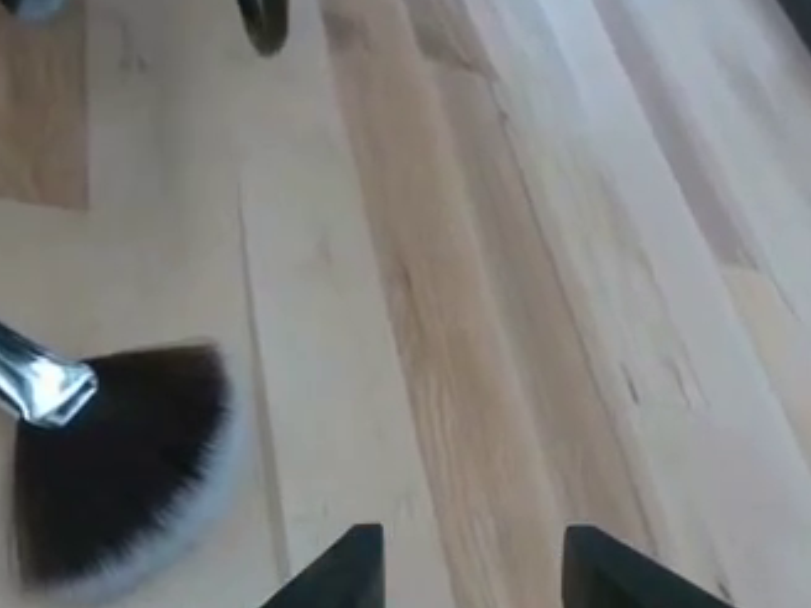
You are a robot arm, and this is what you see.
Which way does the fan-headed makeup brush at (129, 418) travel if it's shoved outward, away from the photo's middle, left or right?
left
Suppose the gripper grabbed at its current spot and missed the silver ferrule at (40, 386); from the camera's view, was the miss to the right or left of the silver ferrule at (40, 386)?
right
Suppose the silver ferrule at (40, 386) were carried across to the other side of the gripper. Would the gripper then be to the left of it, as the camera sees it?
yes
